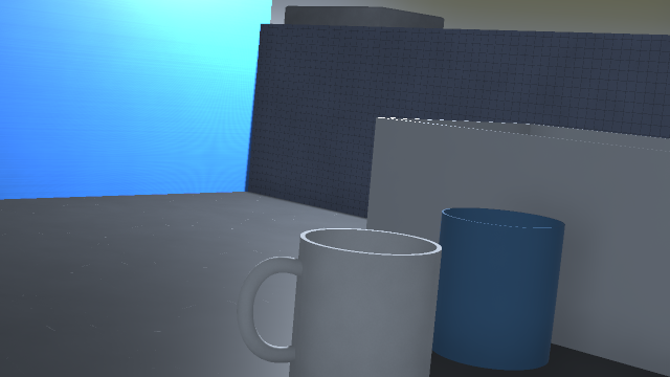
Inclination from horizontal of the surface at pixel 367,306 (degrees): 90
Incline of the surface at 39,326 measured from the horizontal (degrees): 0
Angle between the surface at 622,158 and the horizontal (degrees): 90
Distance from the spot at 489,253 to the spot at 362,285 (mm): 144
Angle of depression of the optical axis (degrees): 7
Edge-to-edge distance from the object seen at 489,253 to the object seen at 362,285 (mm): 61
